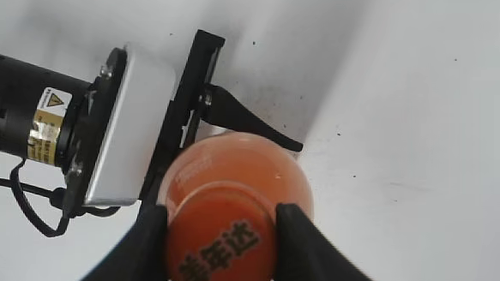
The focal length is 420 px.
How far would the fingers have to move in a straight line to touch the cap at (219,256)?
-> 1.5 centimeters
